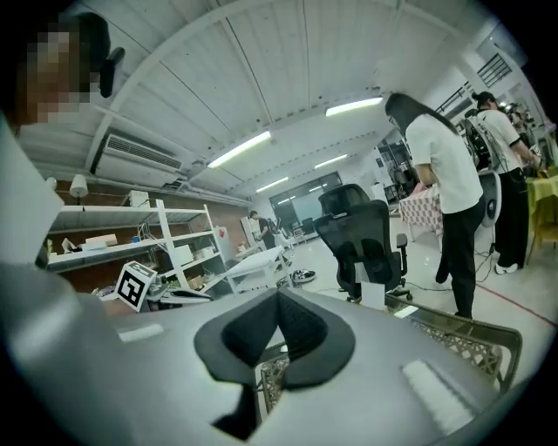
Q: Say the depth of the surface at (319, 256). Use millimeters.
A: 3210 millimeters
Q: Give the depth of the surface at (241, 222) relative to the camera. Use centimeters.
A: 503.5 centimeters
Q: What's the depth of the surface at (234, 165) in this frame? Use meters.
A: 3.012 meters
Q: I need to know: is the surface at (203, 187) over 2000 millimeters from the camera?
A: yes
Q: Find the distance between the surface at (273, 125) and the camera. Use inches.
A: 82.2 inches
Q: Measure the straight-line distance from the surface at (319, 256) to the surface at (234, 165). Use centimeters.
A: 316.4 centimeters
